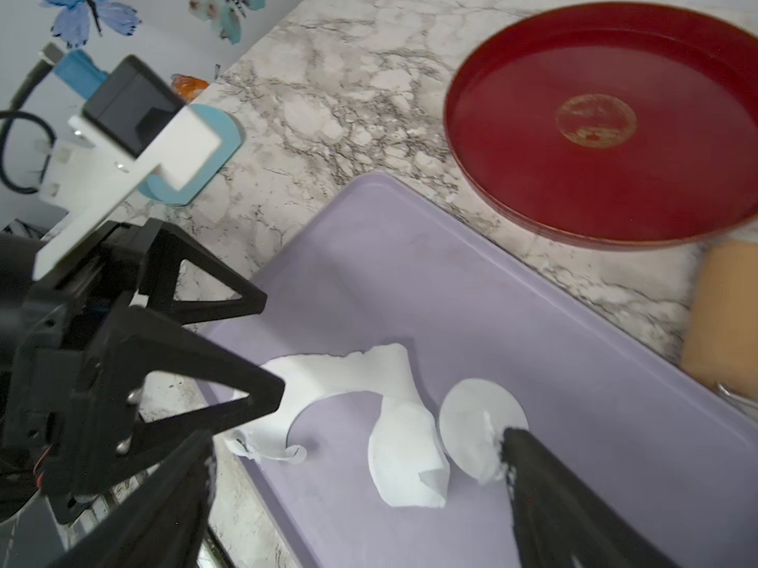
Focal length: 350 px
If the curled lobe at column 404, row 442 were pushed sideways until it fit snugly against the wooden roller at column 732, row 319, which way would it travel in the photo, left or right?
right
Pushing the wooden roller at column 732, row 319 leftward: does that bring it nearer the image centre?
yes
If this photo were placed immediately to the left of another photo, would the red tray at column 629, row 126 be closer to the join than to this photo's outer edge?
yes
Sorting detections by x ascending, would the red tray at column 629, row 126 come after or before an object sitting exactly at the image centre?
after
